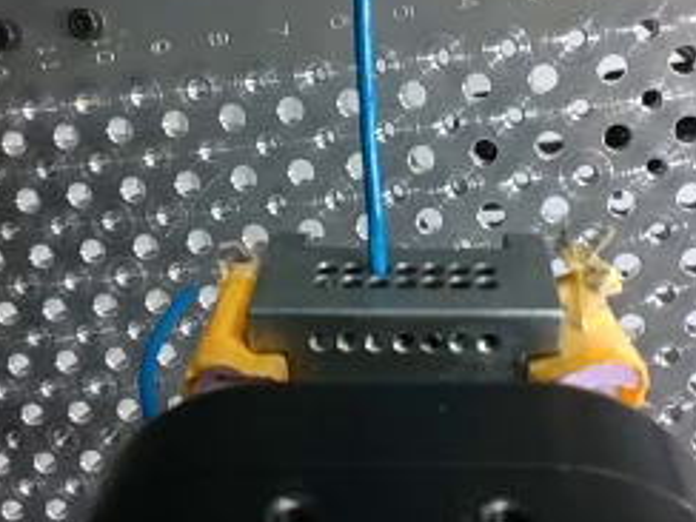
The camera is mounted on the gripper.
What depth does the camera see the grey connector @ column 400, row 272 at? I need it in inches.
Approx. 5.0 in
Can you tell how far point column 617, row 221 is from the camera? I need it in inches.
Approx. 10.2 in
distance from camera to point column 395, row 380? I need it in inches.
Approx. 4.8 in
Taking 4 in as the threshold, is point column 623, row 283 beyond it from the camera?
Yep
